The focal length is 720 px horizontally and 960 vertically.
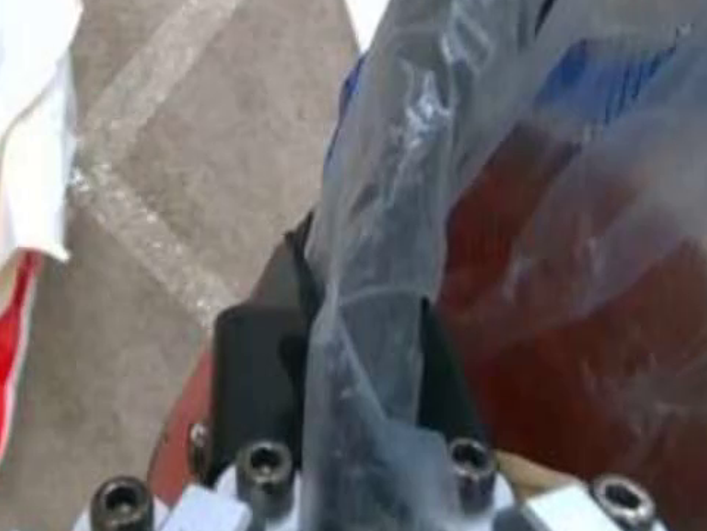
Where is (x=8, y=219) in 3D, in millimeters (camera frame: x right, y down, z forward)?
(-209, -21, 410)

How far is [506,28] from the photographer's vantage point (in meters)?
0.114

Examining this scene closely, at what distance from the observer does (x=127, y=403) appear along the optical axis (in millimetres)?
507

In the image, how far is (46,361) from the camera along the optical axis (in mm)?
482

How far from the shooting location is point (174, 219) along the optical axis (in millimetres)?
599

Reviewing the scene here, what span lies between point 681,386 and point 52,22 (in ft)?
1.560

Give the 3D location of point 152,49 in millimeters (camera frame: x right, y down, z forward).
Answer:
(-192, -154, 664)

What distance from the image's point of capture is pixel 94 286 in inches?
20.81

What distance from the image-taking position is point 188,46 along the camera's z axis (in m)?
0.697

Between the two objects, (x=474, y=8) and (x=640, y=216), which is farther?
(x=640, y=216)

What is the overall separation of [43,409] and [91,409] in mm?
35

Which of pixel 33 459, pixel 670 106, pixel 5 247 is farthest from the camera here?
pixel 33 459

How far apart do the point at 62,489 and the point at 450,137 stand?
1.392 ft

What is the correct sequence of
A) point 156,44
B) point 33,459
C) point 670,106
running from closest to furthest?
point 670,106
point 33,459
point 156,44

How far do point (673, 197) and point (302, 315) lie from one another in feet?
0.387

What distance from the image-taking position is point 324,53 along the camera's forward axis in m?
0.822

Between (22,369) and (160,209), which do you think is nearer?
(22,369)

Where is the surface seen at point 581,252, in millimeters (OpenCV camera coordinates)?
(59, -2, 198)

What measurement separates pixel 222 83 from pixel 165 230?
6.43 inches

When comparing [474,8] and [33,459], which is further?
[33,459]

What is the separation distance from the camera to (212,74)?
27.53 inches

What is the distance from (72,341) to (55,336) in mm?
13

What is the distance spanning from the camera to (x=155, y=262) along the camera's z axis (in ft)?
1.875
